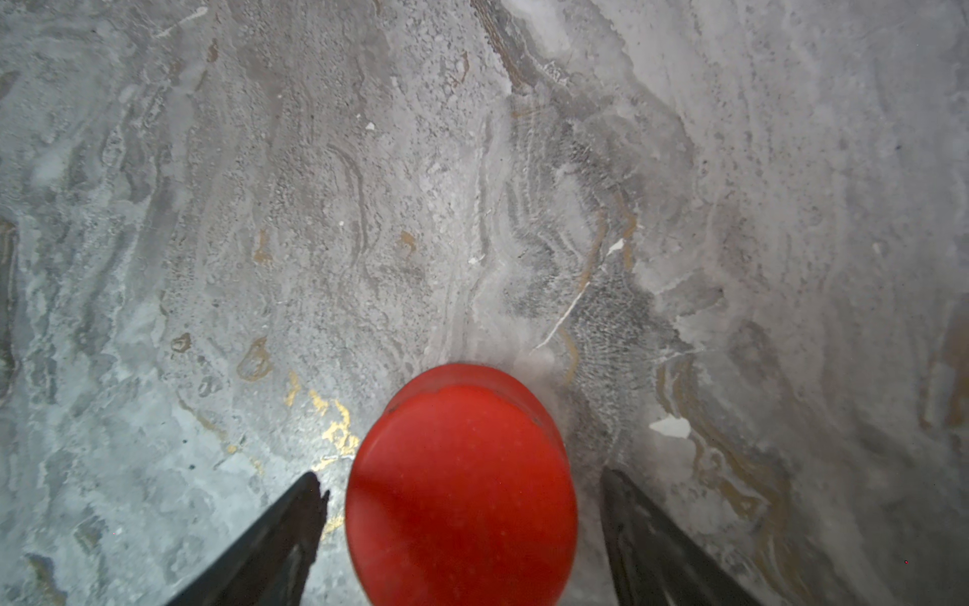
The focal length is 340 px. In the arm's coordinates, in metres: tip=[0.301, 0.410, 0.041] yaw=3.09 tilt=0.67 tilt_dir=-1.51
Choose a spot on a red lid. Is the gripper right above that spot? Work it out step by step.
Red lid: pixel (461, 488)
Going straight down, the gripper lands at: (467, 492)
Gap right in the image ≈ -0.001 m
Gap up in the image ≈ 0.003 m
Image right, in the arm's axes = (cos(yaw), sin(yaw)) = (cos(3.09), sin(3.09)) = (-0.999, 0.052)
Image up, in the arm's axes = (-sin(yaw), cos(yaw)) = (-0.052, -0.999)
Move = gap right * image right + gap up * image up = -0.001 * (-0.999, 0.052) + 0.003 * (-0.052, -0.999) = (0.001, -0.003) m
New position = tip + move = (0.301, 0.410) + (0.001, -0.003) = (0.302, 0.407) m
Distance to move = sqrt(0.001^2 + (-0.003)^2) = 0.003 m
Lined up (within 0.02 m)? 0.003 < 0.02, so yes
